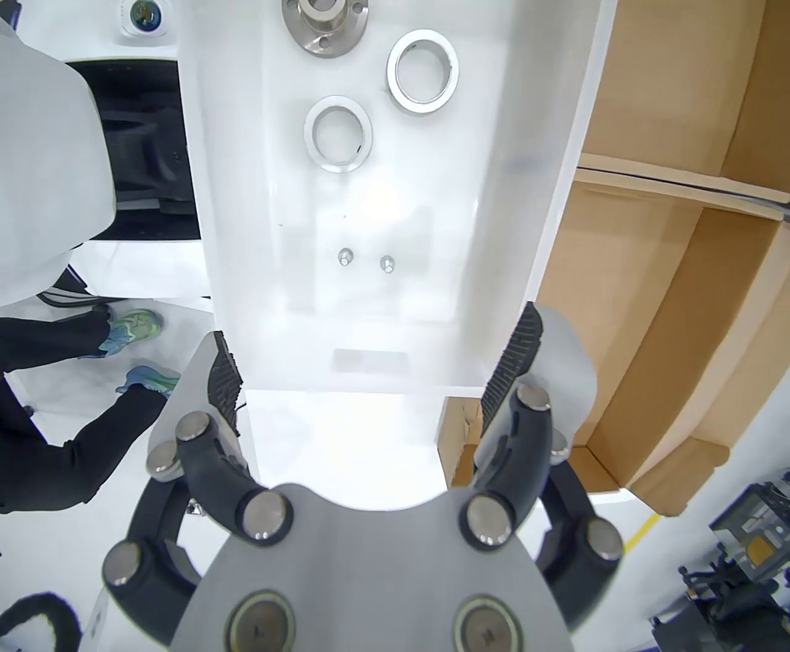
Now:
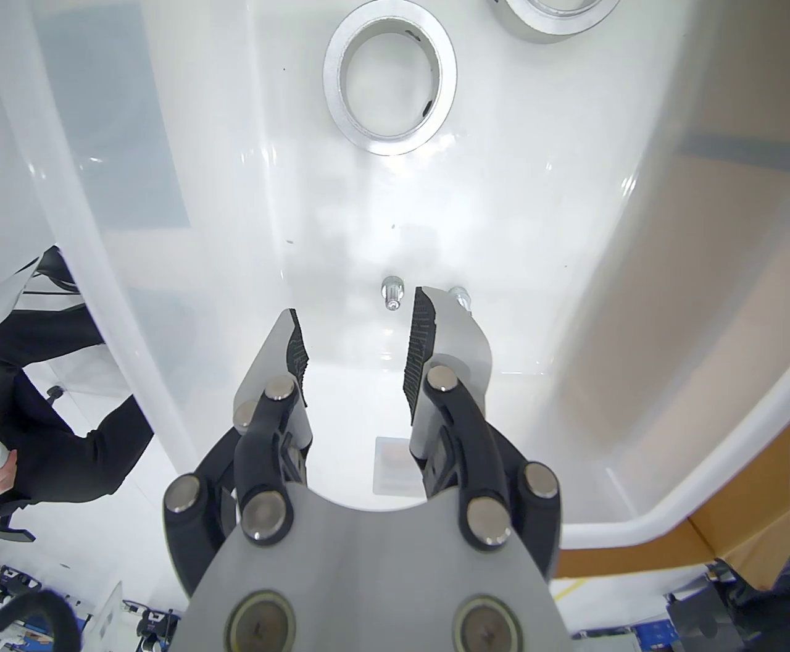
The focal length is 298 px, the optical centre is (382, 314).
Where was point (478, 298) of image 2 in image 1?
[400, 264]
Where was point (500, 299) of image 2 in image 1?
[416, 265]
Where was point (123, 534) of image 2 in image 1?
[85, 573]
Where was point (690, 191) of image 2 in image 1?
[501, 190]
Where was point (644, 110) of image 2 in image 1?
[481, 149]
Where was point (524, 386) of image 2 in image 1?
[441, 330]
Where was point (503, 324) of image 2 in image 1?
[420, 283]
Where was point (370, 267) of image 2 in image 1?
[331, 243]
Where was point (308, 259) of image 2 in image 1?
[292, 236]
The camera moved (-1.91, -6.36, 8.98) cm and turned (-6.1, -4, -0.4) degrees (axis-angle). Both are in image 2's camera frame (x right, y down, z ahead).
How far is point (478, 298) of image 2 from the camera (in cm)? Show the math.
Match in image 1: (400, 264)
Lens distortion: small
Corrected for the turn = (400, 264) rotated by (6.1, 4, 0.4) degrees = (422, 230)
Parallax in y = 230 - 298 = -68 px
Pixels from centre = 230 - 314 = -84 px
Depth = (focal length * move down - pixels from centre * move ahead) / parallax = (298 * (-6.36) - (-84) * 8.98) / (-68) = (-1895.28 - (-754.32)) / (-68) = -1140.96 / (-68) = 16.8 cm
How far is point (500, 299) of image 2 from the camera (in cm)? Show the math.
Match in image 1: (416, 265)
Lens distortion: small
Corrected for the turn = (416, 265) rotated by (6.1, 4, 0.4) degrees = (439, 231)
Parallax in y = 231 - 299 = -68 px
Pixels from centre = 231 - 314 = -83 px
Depth = (focal length * move down - pixels from centre * move ahead) / parallax = (298 * (-6.36) - (-83) * 8.98) / (-68) = (-1895.28 - (-745.34)) / (-68) = -1149.94 / (-68) = 16.9 cm
